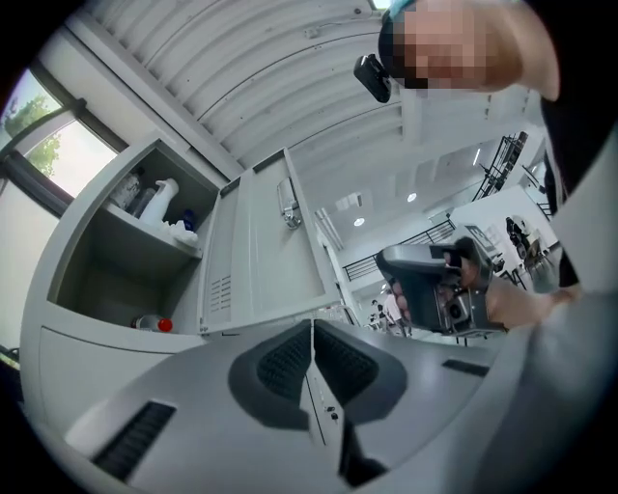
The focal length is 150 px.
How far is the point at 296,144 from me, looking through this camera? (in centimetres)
approximately 129.1 cm
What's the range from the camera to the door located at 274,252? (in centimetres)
approximately 22.3 cm
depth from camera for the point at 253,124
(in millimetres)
approximately 1039 mm
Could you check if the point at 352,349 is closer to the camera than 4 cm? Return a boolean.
false
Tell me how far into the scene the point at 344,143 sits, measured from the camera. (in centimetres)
approximately 137.0 cm
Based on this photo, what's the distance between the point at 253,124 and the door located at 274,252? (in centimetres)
approximately 144.7 cm
